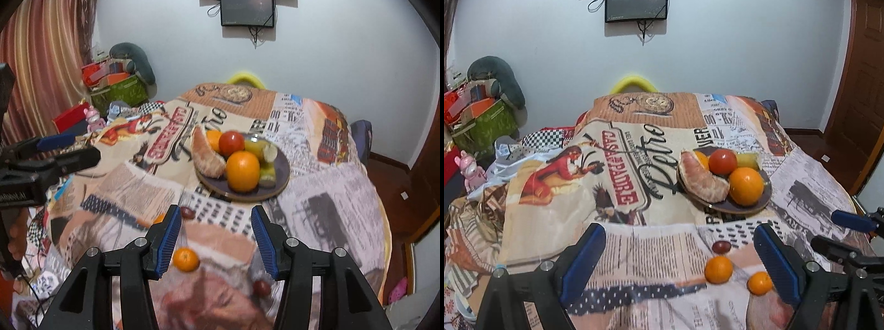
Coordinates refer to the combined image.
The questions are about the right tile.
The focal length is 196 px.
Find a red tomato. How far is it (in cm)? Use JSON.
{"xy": [723, 162], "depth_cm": 32.4}
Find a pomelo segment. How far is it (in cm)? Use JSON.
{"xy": [702, 181], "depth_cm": 31.5}
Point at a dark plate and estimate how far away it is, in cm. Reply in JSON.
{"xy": [767, 199], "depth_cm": 33.9}
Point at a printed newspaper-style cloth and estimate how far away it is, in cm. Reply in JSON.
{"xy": [623, 169], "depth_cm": 38.9}
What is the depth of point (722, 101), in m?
0.675
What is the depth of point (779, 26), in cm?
112.0
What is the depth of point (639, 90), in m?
1.295
